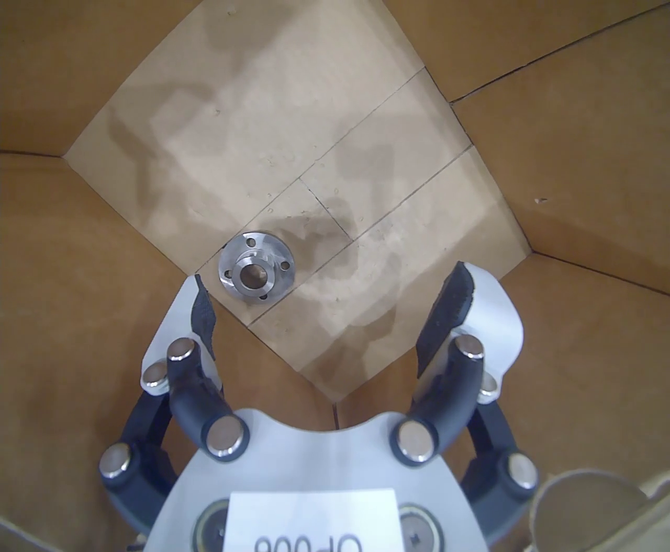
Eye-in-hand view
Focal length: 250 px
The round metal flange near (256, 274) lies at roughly 19.1 centimetres from the camera.
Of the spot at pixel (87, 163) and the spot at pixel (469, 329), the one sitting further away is the spot at pixel (87, 163).
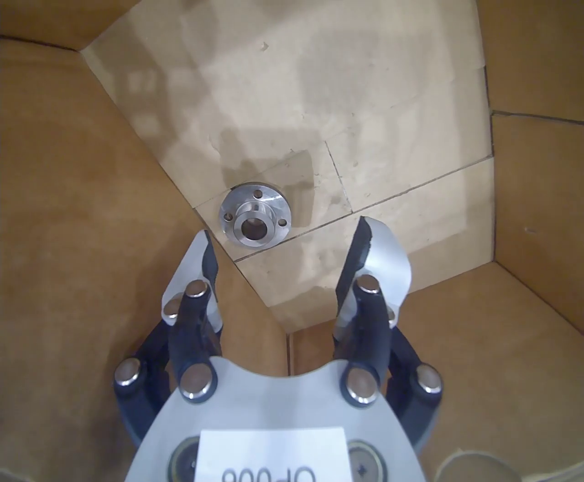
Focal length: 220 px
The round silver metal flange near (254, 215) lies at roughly 15.8 centimetres from the camera.
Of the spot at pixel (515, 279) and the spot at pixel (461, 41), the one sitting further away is the spot at pixel (515, 279).
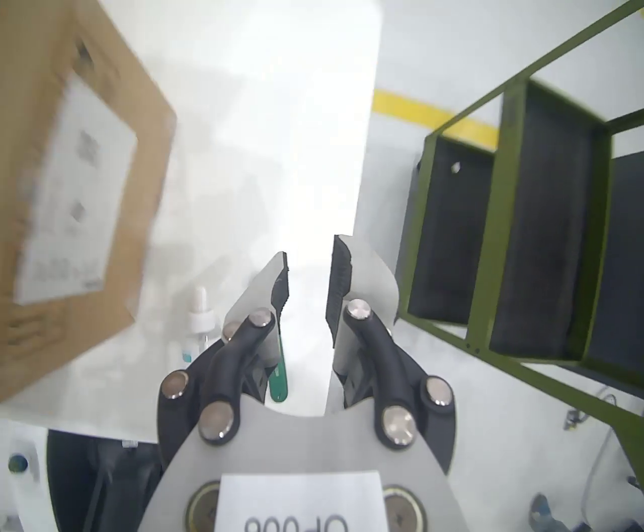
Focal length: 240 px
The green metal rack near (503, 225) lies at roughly 50.7 centimetres from the camera.
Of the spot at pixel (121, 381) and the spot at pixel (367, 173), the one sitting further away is the spot at pixel (367, 173).
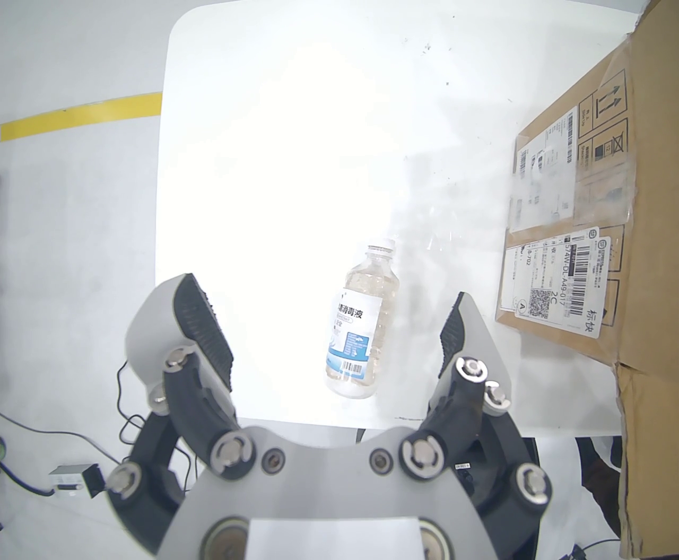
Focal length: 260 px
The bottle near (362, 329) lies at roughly 26.6 centimetres from the camera.
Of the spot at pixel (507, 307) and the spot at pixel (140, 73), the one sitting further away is the spot at pixel (140, 73).
